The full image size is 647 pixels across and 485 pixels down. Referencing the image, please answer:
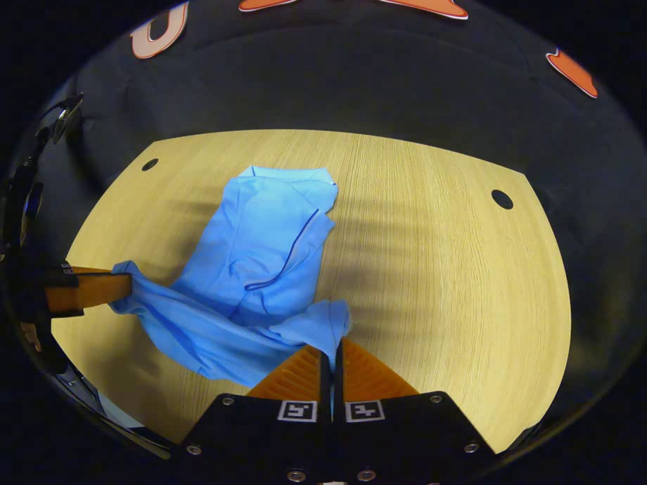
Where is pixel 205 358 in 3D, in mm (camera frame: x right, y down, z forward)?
(-118, 129, 172)

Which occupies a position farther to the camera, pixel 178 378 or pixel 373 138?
pixel 373 138

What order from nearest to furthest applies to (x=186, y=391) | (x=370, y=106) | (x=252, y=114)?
(x=186, y=391) < (x=370, y=106) < (x=252, y=114)

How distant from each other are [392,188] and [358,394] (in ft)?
1.199

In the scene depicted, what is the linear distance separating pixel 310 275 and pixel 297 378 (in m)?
0.174

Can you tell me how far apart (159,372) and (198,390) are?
6.7 centimetres

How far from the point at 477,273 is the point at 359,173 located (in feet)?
0.928

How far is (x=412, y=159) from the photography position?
1.410 feet

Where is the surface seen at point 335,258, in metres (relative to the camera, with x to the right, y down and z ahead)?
(0.016, 0.023, 0.293)

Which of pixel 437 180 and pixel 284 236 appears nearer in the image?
pixel 284 236

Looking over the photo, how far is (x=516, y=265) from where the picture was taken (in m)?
0.268

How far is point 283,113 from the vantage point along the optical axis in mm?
406

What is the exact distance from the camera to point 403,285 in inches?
10.39

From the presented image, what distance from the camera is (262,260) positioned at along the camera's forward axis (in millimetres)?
265

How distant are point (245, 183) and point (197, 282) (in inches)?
7.42

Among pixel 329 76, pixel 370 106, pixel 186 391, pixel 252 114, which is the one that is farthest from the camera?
pixel 252 114

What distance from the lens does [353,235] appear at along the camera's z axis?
0.314m

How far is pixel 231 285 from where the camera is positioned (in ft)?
0.803

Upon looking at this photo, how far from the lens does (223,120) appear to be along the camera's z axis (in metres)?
0.435

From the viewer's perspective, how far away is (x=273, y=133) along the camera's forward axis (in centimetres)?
49.5

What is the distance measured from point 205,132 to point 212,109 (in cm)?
9.8

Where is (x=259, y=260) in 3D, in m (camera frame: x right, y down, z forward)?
(-0.078, 0.025, 0.265)

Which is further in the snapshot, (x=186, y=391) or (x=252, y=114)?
(x=252, y=114)
